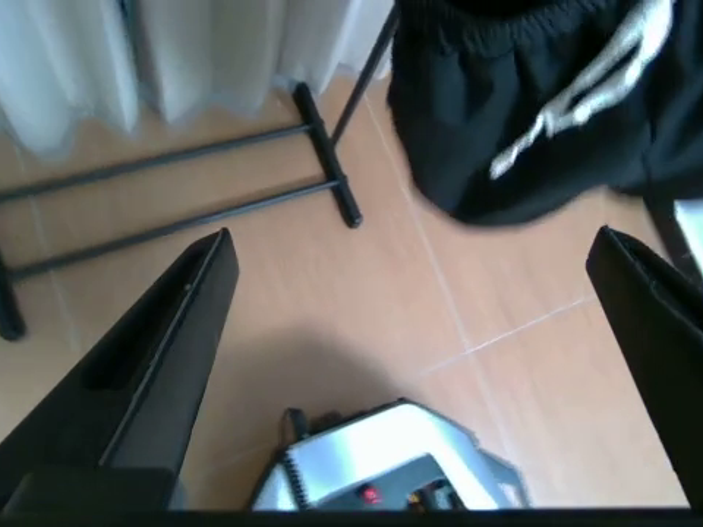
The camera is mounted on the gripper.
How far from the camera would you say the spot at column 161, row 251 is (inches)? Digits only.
42.8
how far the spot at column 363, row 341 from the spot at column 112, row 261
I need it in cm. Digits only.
58.4
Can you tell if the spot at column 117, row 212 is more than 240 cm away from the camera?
No.
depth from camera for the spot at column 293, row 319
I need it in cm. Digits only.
112.0
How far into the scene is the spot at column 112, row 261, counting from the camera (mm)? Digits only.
1054
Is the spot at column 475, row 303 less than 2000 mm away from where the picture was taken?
Yes.
